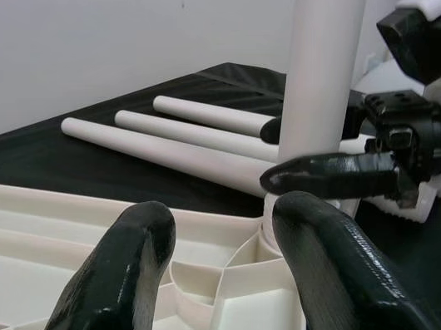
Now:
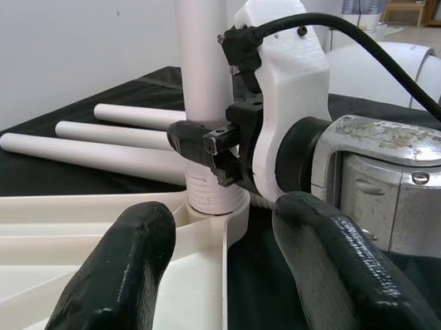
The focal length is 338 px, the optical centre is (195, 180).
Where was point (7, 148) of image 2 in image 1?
[68, 133]
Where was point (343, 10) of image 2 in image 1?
hidden
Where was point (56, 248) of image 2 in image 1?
hidden
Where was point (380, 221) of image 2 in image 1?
out of view
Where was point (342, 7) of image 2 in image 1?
hidden
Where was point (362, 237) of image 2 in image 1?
on the gripper
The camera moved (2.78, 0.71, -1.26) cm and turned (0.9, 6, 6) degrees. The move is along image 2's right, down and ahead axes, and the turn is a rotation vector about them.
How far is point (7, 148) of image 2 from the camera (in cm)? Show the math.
In image 1: (68, 133)
Lens distortion: small
Without the rotation = (68, 133) rotated by (-0.9, -6, -6) degrees = (22, 152)
Parallax in x = 22 - 7 = 15 px
Pixels from centre = 22 - 195 = -173 px
Depth = (focal length * move right - pixels from centre * move ahead) / parallax = (338 * 2.78 - (-173) * (-1.26)) / 15 = (939.64 - 217.98) / 15 = 721.66 / 15 = 48.1 cm
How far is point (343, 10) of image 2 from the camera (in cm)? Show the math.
In image 1: hidden, so can't triangulate
Depth by eye ≈ 106.3 cm
